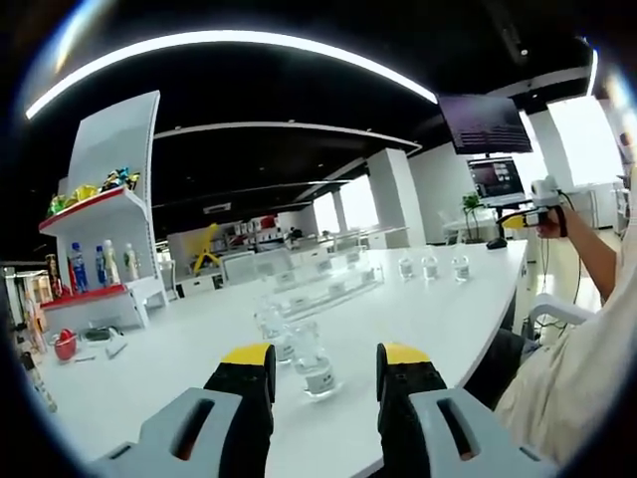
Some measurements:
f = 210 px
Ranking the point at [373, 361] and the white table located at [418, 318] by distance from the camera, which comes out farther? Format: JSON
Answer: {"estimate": "white table located at [418, 318]"}
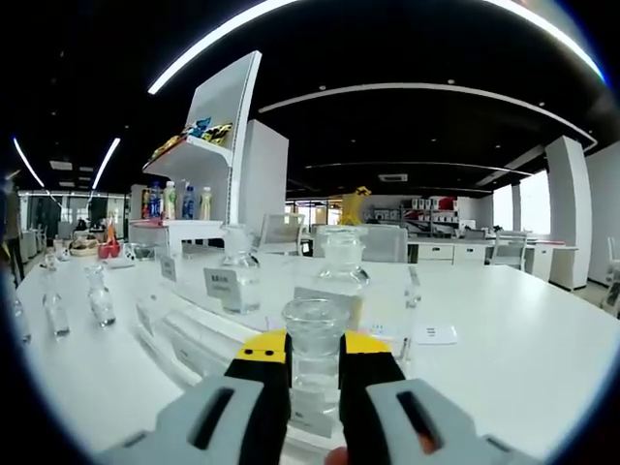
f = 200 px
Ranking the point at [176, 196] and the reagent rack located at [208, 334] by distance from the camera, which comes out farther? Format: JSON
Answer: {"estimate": "point at [176, 196]"}
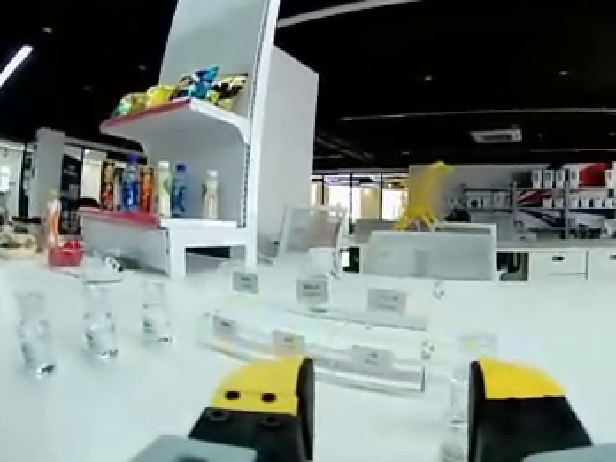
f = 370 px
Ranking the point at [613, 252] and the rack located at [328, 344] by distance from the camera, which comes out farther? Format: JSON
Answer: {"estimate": "point at [613, 252]"}
